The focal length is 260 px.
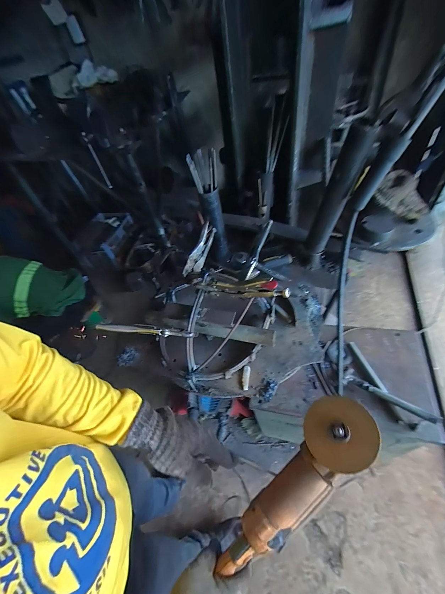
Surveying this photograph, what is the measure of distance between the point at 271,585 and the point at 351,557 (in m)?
0.292

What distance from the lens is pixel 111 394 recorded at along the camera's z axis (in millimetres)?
385

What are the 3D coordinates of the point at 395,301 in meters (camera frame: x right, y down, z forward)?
(0.984, 0.027, 1.459)

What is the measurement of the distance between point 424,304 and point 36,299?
2.055 metres

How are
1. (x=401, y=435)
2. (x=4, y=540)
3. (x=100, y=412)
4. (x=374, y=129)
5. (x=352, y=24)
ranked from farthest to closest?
(x=352, y=24) > (x=401, y=435) > (x=374, y=129) > (x=100, y=412) > (x=4, y=540)

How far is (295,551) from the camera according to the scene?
911 mm

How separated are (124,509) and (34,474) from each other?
6.88 inches

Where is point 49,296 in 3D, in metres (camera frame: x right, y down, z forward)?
(-0.892, -0.003, 1.324)

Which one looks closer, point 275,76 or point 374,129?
point 374,129

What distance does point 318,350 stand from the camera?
19.85 inches

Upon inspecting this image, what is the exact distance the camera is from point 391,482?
3.281ft

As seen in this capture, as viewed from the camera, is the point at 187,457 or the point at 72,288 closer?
the point at 187,457

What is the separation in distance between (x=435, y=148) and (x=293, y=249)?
1012mm

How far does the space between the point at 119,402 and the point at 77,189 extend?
7.634ft

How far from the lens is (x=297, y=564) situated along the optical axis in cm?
89.7

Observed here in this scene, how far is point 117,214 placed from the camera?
2.000m

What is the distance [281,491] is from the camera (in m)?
0.398

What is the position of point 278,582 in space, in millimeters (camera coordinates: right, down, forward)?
(192, 977, 880)

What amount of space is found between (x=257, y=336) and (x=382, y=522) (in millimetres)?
993

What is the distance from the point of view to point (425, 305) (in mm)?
1412

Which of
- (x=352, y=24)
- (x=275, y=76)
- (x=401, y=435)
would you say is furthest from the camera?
(x=352, y=24)

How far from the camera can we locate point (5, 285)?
48.18 inches
